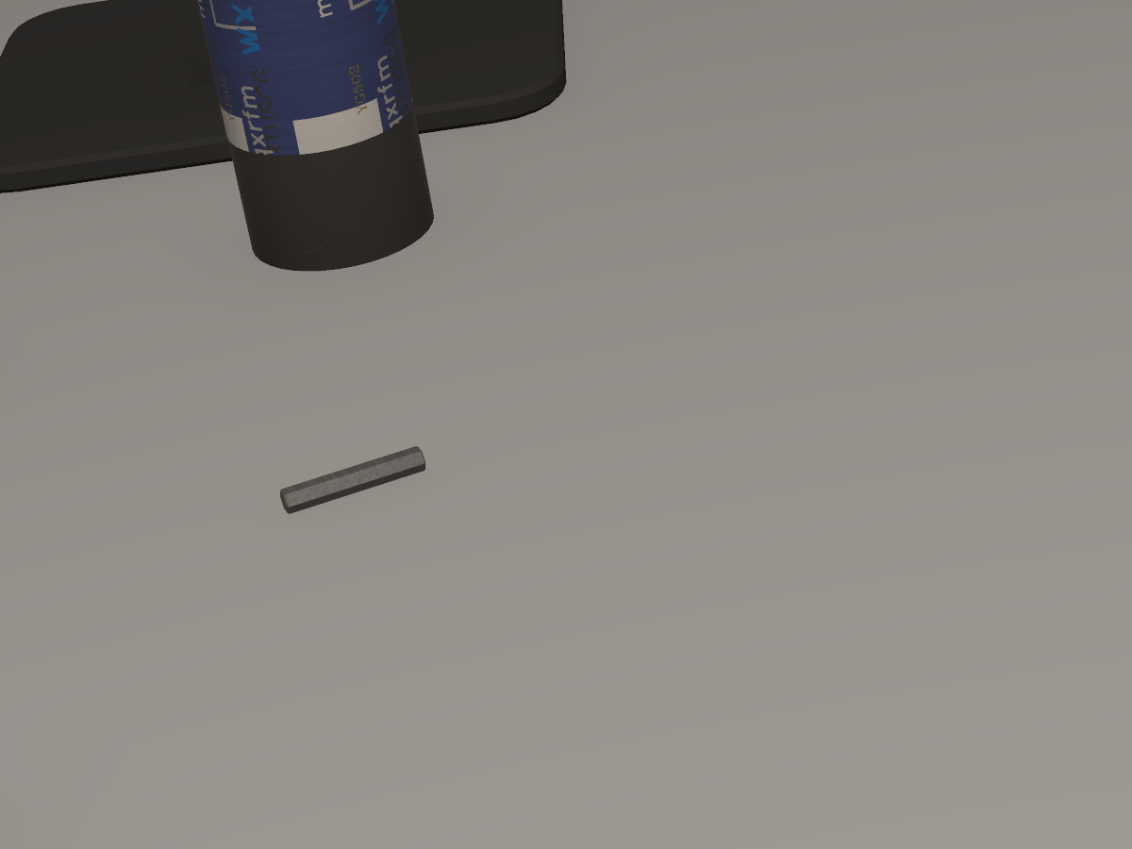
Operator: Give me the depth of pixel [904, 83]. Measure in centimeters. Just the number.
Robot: 92.9
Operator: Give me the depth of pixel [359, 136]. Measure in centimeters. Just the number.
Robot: 84.6
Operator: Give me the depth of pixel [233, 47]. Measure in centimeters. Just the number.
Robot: 83.4
